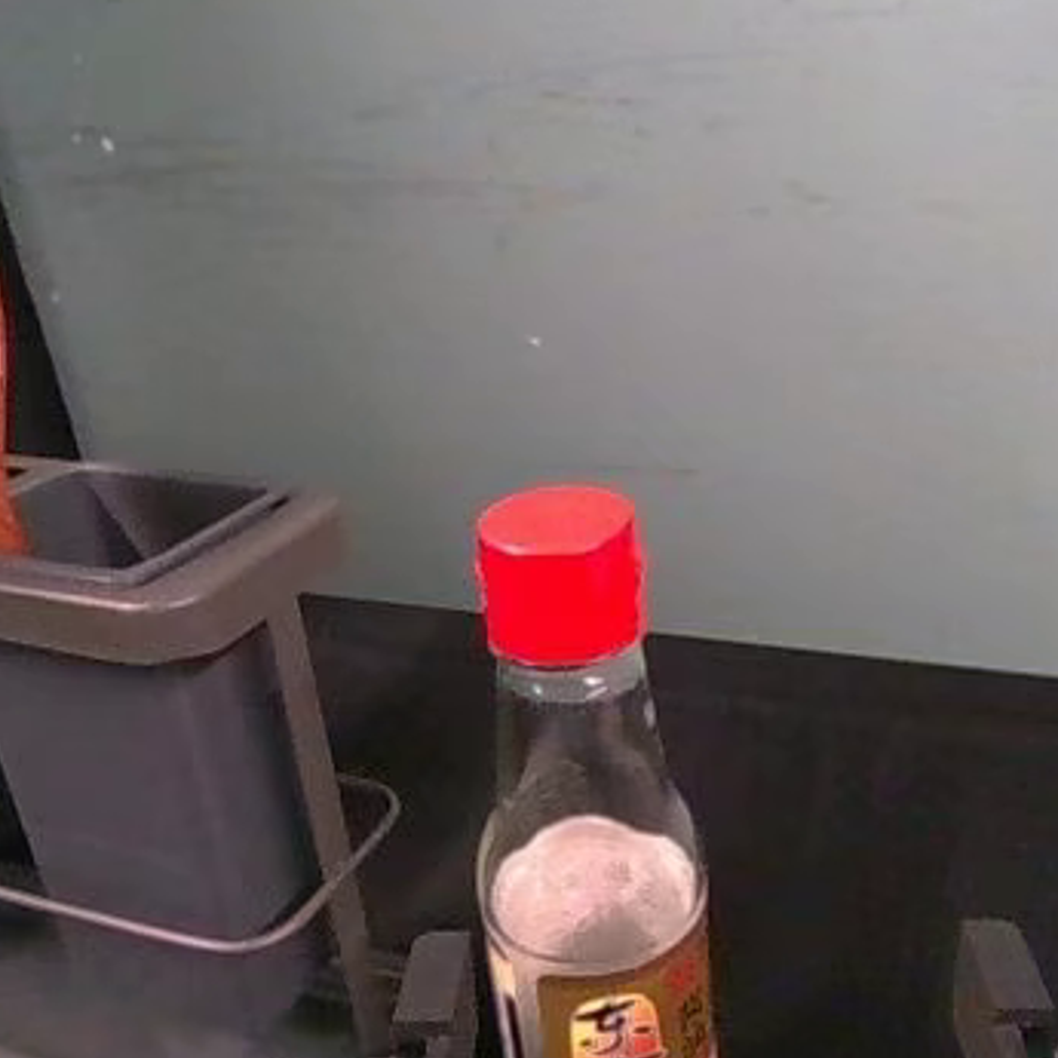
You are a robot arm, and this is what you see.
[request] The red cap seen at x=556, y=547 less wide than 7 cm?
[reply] yes
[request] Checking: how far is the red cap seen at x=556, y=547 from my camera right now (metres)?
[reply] The depth is 0.211 m.
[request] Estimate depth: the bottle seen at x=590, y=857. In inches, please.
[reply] The depth is 9.2 in.
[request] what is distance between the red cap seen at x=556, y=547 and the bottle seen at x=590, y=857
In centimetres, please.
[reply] 6.5 cm
